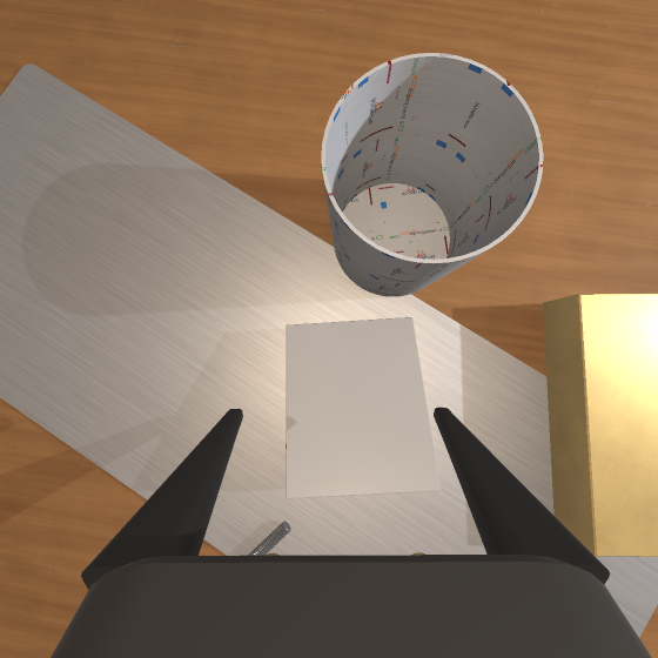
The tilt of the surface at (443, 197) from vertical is 2 deg.
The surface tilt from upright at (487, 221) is 2 deg.
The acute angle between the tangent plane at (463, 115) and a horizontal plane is 88 deg.
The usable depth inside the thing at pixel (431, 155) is 4 inches.
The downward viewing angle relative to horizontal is 85 deg.
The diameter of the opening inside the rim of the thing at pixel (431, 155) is 4 inches.
